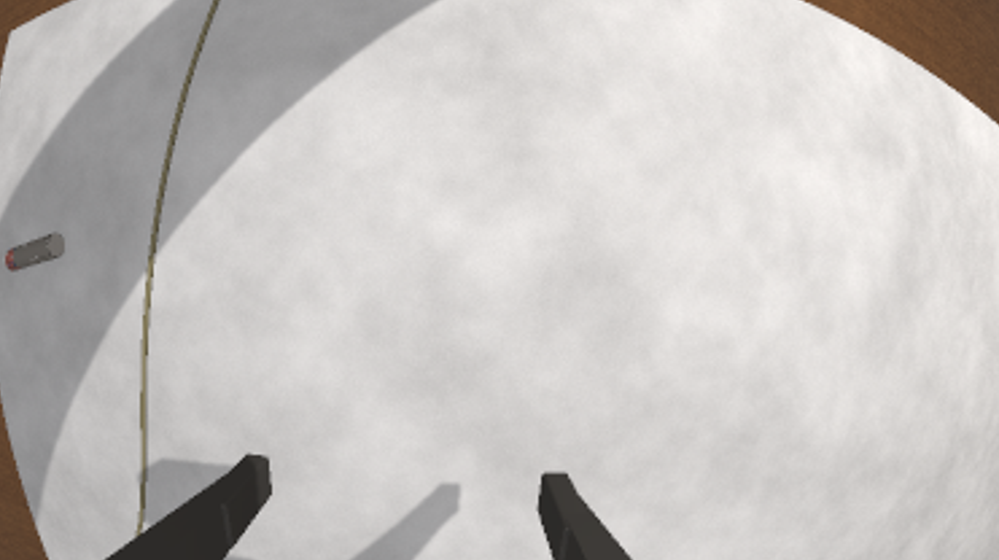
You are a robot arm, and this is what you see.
Question: Give me the side offset to point (442, 555), measured from the fingertips.
Answer: Right 1.1 cm.

Question: Give me the side offset to point (841, 25), measured from the fingertips.
Answer: Right 24.0 cm.

Question: Give me the side offset to the battery, measured from the fingertips.
Answer: Left 21.6 cm.

Question: Give me the side offset to point (666, 227), measured from the fingertips.
Answer: Right 11.1 cm.

Question: What is the remaining forward travel for the fingers to reach the battery?
Answer: ~5.4 cm.

Question: in gripper frame, up/down to the battery?
Answer: Up 9.0 cm.

